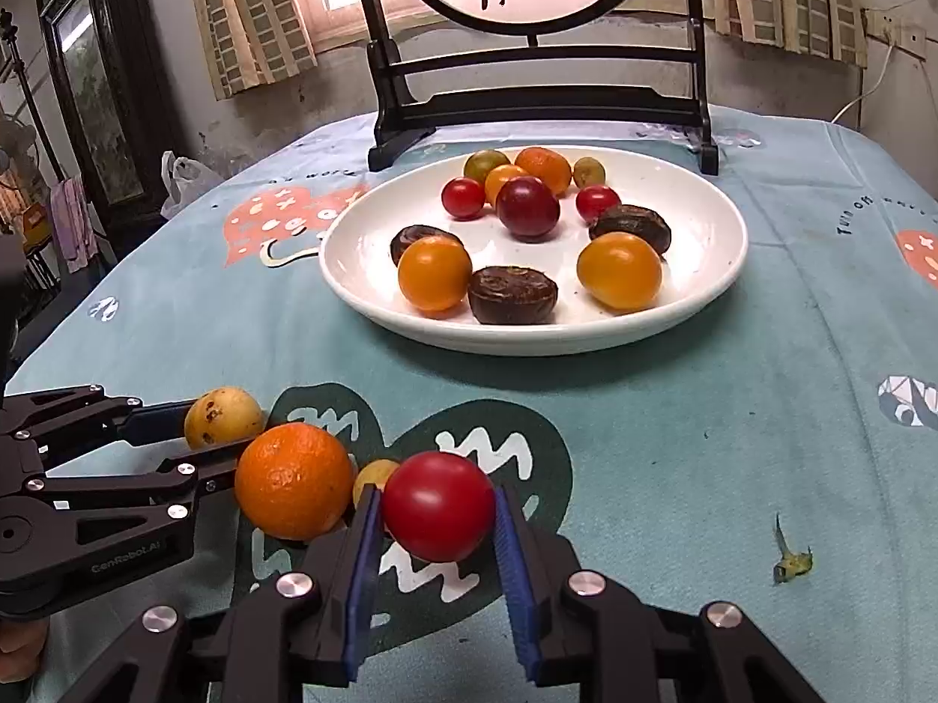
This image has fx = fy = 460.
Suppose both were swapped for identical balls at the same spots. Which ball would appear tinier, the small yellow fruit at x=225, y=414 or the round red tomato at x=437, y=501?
the small yellow fruit
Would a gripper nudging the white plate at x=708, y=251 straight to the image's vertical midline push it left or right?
left
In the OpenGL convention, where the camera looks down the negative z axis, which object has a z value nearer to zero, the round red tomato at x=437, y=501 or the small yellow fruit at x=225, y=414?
the round red tomato
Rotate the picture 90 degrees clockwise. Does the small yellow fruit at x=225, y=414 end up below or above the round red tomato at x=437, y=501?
above
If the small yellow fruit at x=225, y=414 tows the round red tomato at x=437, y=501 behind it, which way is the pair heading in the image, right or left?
left
